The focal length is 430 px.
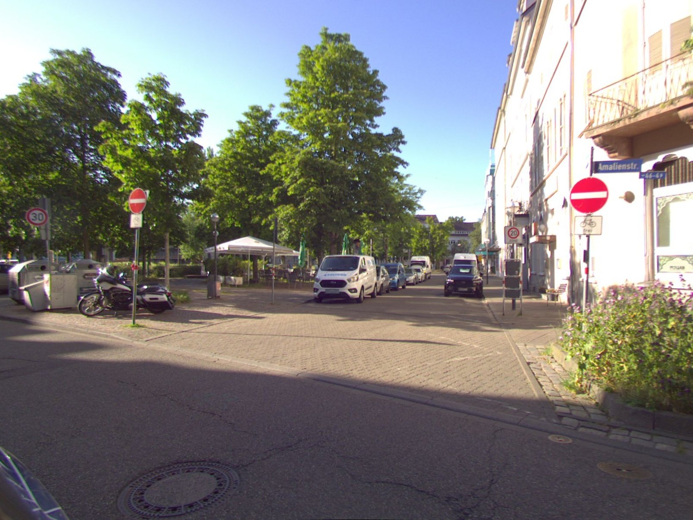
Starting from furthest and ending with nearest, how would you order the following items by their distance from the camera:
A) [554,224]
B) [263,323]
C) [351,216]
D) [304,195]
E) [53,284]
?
[351,216]
[304,195]
[554,224]
[53,284]
[263,323]

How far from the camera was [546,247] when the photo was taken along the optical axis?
20713 millimetres

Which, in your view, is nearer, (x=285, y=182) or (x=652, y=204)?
(x=652, y=204)

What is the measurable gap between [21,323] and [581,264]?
16409 mm

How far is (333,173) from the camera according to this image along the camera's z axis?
24833mm

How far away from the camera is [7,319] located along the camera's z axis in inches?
485

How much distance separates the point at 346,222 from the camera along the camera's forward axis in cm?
2393

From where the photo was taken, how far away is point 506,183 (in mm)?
42406

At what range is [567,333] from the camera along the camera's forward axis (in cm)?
883

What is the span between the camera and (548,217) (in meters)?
20.0

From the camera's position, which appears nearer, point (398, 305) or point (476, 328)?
point (476, 328)

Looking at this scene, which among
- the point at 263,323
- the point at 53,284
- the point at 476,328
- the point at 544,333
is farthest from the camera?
the point at 53,284

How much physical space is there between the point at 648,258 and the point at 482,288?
421 inches

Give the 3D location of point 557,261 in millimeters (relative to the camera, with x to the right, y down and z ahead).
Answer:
(9632, 62, 19437)

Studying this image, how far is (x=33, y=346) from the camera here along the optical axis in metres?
7.88

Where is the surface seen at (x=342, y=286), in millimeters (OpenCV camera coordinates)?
(-147, 988, 16621)

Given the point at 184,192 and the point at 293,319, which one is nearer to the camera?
the point at 293,319

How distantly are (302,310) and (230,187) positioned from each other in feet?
56.2

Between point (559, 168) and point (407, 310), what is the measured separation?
907 centimetres

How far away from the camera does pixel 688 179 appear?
9.59m

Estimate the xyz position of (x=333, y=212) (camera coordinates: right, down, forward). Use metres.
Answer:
(-0.69, -2.59, 24.05)

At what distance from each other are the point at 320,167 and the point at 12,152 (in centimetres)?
1419

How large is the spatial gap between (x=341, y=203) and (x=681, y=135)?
16914 mm
